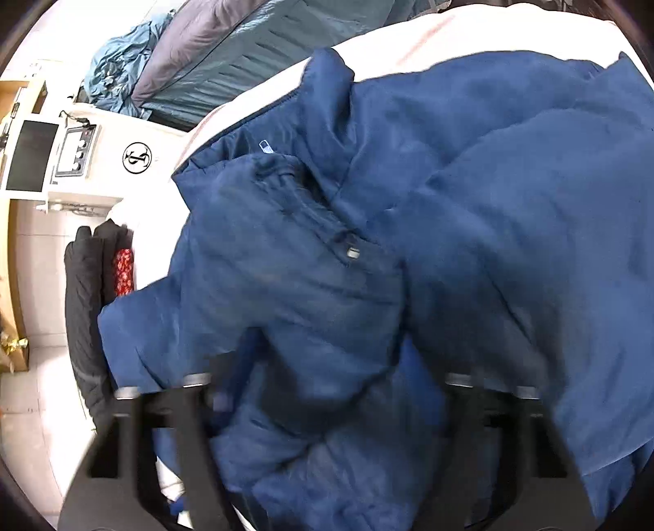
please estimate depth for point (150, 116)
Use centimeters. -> 103.8
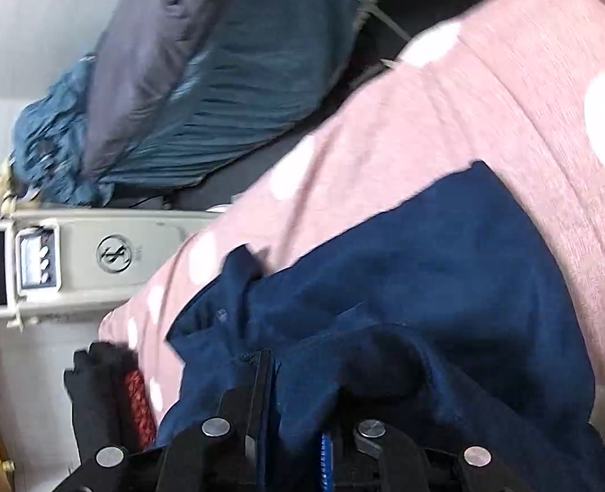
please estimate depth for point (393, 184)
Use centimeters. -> 25.4
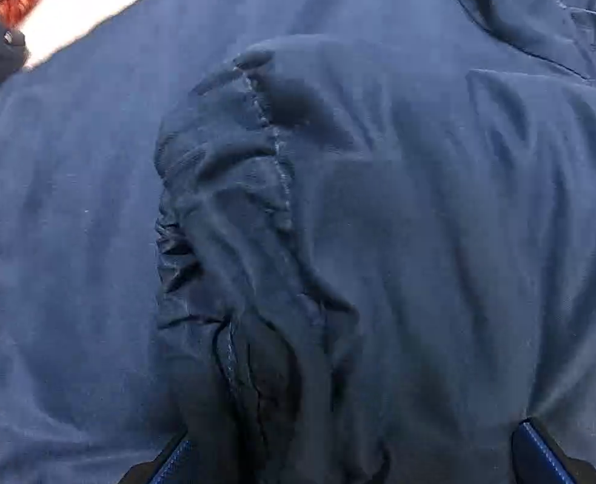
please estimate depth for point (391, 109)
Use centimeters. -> 9.6
